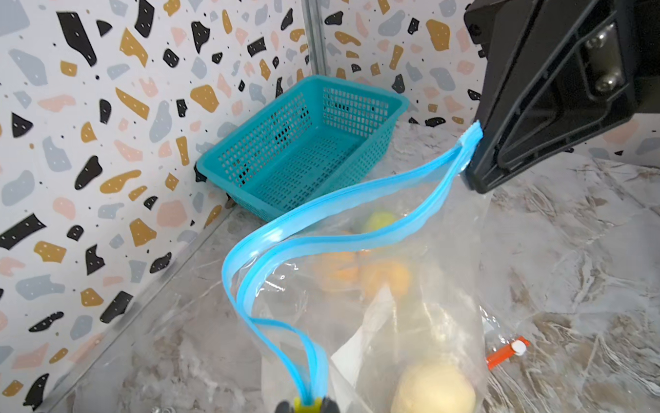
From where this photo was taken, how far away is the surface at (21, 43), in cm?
36.3 cm

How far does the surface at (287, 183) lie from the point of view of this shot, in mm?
692 mm

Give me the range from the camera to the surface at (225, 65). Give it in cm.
61.9 cm

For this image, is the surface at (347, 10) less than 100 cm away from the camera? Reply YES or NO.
YES

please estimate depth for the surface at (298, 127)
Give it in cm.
77.5 cm

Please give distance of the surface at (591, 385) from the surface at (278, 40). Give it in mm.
752 mm

